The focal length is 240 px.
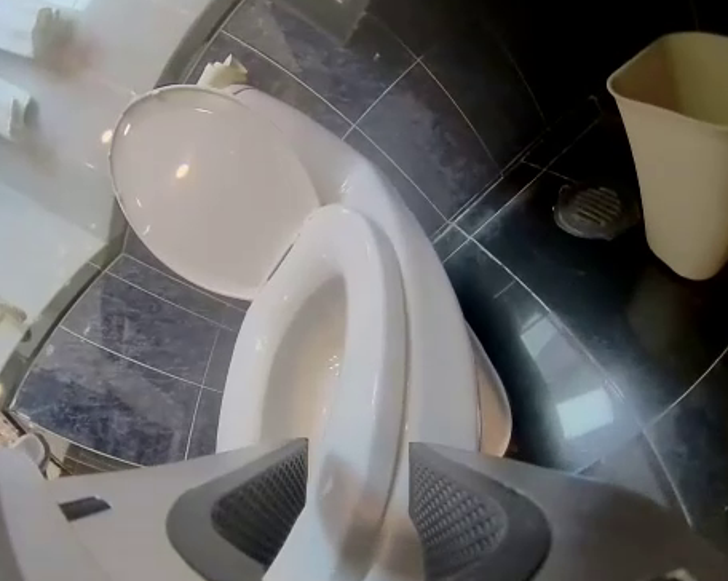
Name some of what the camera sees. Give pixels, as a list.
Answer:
- floor drain [589,209]

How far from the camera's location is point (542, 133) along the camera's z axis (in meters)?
0.588

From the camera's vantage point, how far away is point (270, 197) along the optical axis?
0.379 m

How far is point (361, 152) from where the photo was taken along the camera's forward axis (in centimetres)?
58.8

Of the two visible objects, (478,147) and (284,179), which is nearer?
(284,179)

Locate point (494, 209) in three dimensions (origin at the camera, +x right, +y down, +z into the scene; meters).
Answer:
(0.368, -0.237, 0.638)

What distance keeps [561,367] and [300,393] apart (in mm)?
454

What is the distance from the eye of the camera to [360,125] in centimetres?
54.9

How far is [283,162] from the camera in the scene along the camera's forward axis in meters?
0.351

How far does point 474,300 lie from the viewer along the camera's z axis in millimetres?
555

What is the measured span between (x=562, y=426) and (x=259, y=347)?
52.1 centimetres

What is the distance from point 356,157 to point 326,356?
382mm

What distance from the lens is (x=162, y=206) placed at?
0.381 metres

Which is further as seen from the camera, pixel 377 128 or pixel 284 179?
pixel 377 128

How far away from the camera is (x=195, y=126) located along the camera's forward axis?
0.320 m

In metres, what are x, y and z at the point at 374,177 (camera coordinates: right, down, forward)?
(0.016, -0.175, 0.363)

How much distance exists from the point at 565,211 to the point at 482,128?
1.040 ft

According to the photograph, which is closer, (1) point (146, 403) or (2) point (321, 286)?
(2) point (321, 286)
